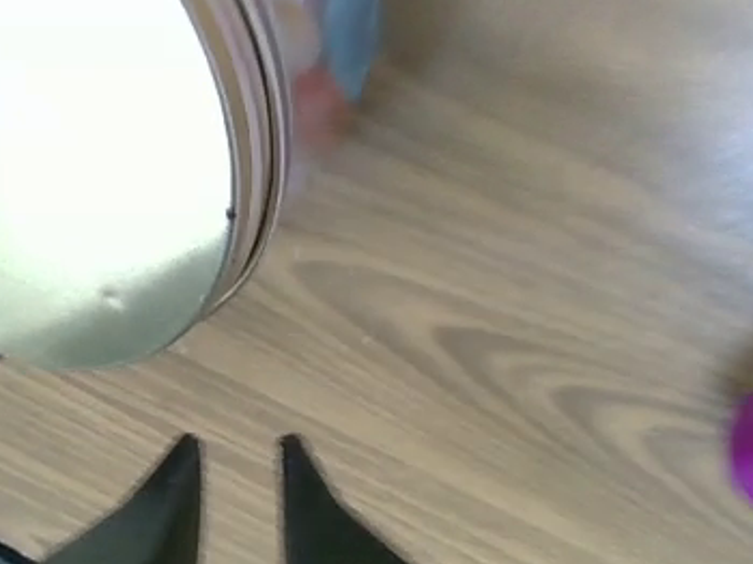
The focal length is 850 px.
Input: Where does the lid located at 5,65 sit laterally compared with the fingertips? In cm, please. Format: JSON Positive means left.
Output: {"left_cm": 2.8}
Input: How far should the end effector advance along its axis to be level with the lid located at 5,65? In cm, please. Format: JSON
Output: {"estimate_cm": 1.5}
